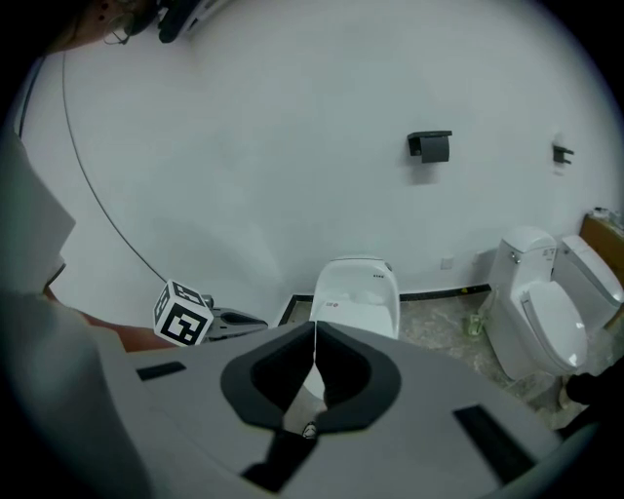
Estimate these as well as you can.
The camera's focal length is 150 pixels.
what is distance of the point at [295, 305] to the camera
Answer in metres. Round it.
I'd say 1.35 metres.

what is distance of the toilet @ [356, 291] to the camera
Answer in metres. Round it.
I'd say 0.68 metres.

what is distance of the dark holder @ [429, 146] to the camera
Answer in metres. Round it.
I'd say 0.43 metres.

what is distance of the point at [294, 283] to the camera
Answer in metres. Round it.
I'd say 1.25 metres.

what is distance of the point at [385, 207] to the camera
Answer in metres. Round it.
I'd say 0.71 metres.

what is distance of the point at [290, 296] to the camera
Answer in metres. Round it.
I'd say 1.32 metres.

